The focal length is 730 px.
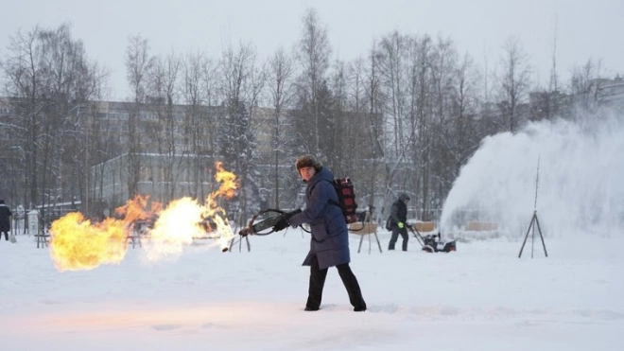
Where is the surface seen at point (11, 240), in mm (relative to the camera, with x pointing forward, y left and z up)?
(28625, 11729, -2549)

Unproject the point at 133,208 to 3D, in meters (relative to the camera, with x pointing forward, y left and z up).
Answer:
(16.72, 4.07, -0.76)

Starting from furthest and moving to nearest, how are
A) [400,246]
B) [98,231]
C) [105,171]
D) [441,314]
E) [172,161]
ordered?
[105,171] → [172,161] → [400,246] → [98,231] → [441,314]

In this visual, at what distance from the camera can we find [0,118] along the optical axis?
47250 millimetres

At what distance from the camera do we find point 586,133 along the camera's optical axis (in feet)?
83.0

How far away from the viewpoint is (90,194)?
4897 centimetres

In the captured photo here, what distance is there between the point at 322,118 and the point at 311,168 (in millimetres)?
36896

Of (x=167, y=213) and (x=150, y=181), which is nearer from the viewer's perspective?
(x=167, y=213)

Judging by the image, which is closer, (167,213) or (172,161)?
(167,213)

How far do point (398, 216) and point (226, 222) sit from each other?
9333mm

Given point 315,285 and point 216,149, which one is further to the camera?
point 216,149

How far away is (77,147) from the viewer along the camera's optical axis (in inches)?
1740

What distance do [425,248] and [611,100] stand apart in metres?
33.1

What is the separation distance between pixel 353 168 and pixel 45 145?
60.3 ft

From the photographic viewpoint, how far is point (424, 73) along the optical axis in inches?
1797

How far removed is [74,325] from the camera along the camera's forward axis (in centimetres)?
800

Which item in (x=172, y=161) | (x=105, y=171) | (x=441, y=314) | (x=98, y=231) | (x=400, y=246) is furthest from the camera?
(x=105, y=171)

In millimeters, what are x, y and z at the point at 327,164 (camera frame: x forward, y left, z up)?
(46500, -990, 720)

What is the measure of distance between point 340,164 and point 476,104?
35.6 feet

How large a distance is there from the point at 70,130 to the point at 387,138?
19428mm

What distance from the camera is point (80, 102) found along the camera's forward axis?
44.5 m

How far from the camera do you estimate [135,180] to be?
44406 mm

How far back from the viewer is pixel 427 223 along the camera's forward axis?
34.1 m
